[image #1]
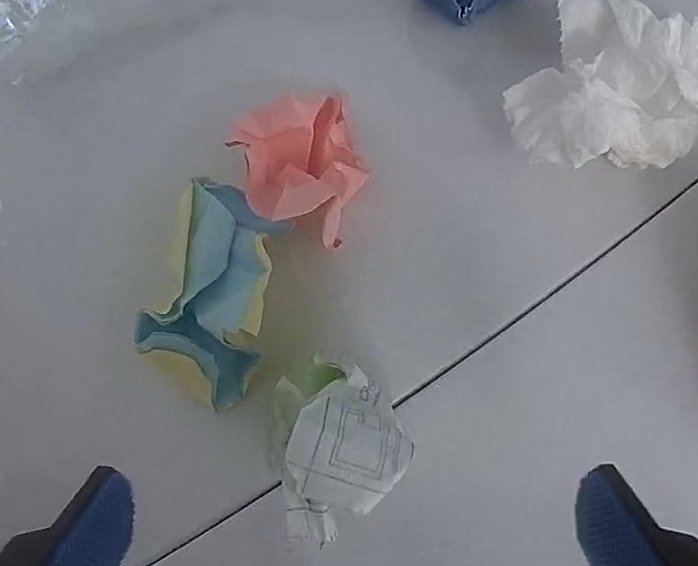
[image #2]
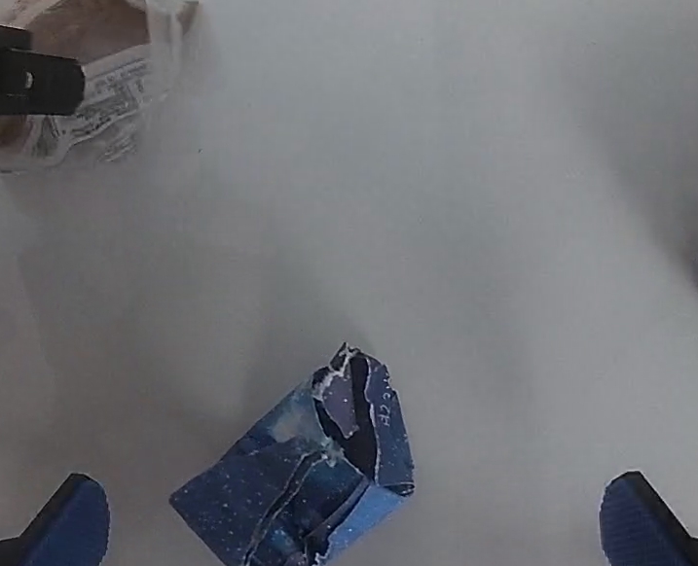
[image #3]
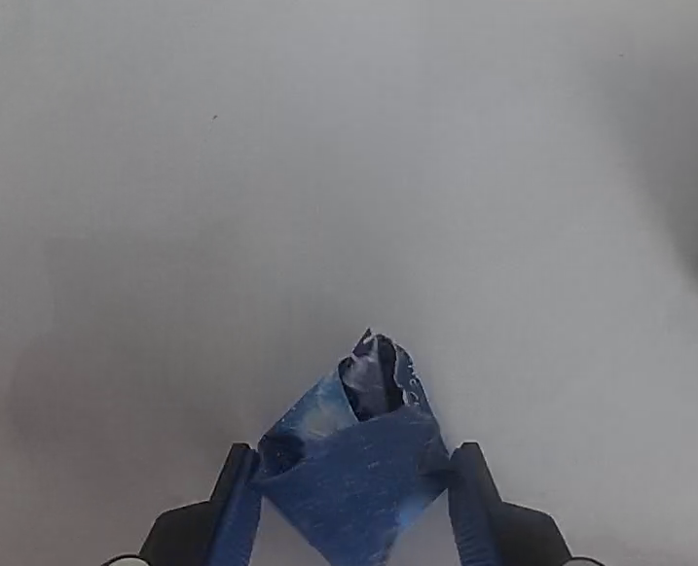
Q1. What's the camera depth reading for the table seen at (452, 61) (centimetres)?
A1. About 16.8 cm.

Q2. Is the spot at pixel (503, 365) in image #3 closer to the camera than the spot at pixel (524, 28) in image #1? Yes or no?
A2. Yes.

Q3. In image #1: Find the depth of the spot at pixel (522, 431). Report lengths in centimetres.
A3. About 14.0 cm.

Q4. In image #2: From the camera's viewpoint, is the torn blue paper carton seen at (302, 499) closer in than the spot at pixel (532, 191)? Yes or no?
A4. Yes.

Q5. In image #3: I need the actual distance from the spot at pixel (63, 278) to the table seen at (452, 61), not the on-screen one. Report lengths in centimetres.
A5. About 12.6 cm.

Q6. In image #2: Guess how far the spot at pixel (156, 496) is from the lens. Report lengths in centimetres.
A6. About 13.8 cm.

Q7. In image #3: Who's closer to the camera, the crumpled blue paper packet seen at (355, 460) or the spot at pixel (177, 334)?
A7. The crumpled blue paper packet seen at (355, 460).

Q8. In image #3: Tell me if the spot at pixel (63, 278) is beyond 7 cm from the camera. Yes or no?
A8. Yes.

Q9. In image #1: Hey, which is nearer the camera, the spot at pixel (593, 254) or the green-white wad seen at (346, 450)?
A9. The green-white wad seen at (346, 450).

